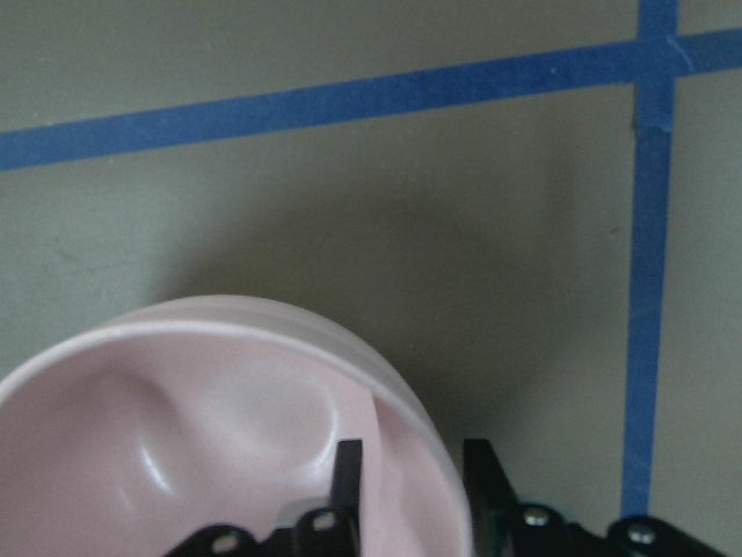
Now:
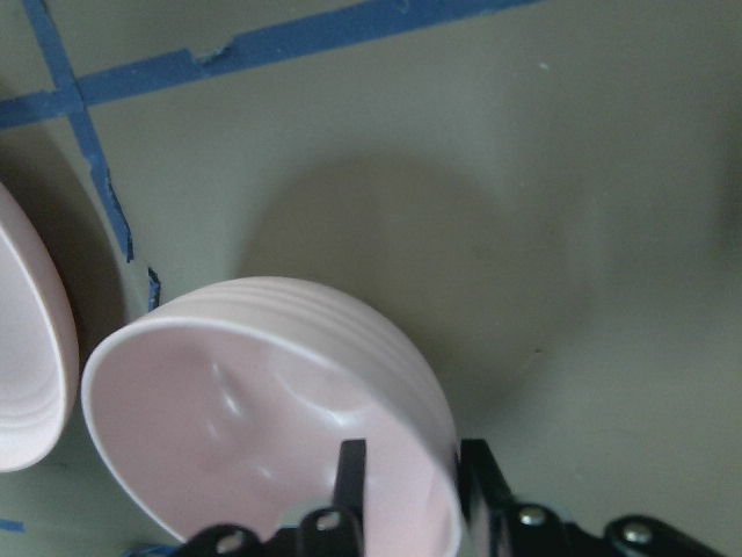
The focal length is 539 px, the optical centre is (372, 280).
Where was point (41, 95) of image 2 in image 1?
out of view
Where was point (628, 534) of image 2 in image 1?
on the gripper
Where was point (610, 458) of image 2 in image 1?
out of view
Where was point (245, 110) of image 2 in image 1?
out of view
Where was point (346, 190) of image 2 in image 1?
out of view
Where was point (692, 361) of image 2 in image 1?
out of view
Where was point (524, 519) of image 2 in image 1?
on the gripper
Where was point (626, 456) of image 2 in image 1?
out of view
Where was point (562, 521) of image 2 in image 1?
on the gripper
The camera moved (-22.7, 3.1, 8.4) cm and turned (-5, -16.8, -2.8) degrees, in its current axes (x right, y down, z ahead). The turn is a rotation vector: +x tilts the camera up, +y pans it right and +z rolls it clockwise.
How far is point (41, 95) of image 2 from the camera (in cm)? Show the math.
Same point in image 1: out of view, so can't triangulate
Estimated depth ≈ 19.3 cm
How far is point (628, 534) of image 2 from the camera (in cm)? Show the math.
Same point in image 1: it moves with the camera, so can't triangulate
Estimated depth ≈ 10.4 cm
